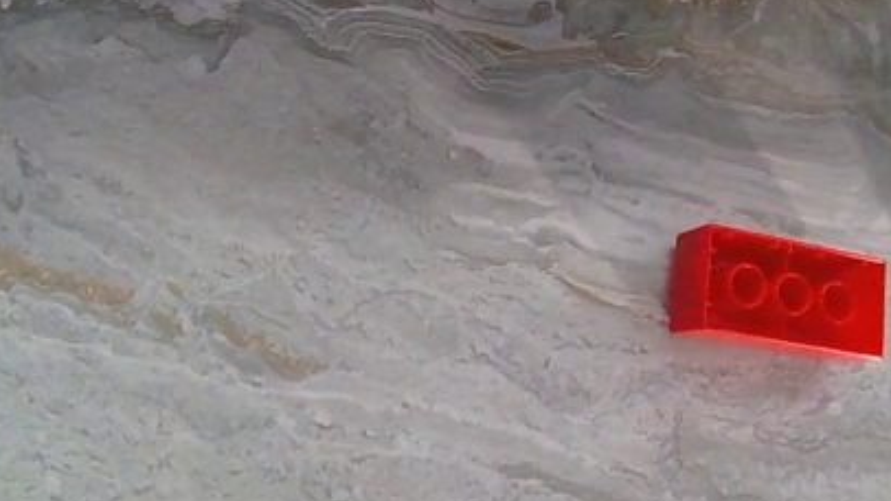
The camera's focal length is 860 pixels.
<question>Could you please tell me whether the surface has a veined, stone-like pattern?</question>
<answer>Yes, it does.</answer>
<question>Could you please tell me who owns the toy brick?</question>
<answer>The photo can't tell me that.</answer>
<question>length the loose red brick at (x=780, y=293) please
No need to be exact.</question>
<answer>Looks like 68mm.</answer>
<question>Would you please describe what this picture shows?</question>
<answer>A red plastic toy brick lies on its side, with its hollow underside showing, on a grey, marbled stone-like surface with some tan streaks.</answer>
